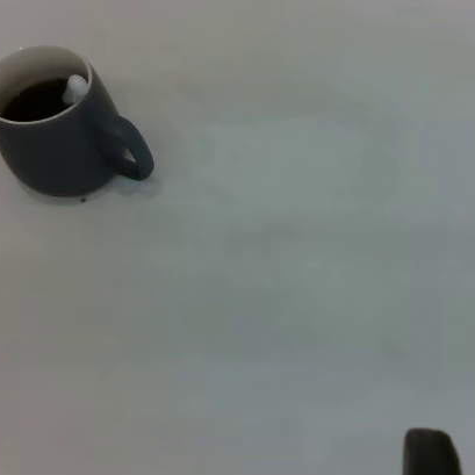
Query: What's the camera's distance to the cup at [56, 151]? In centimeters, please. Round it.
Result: Roughly 52 centimeters from the viewpoint.
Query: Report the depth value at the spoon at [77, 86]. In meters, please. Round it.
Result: About 0.52 meters.
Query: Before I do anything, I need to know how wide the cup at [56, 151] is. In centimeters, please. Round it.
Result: I'd put it at 9 centimeters.
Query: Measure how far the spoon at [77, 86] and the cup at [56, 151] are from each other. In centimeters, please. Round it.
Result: About 5 centimeters.
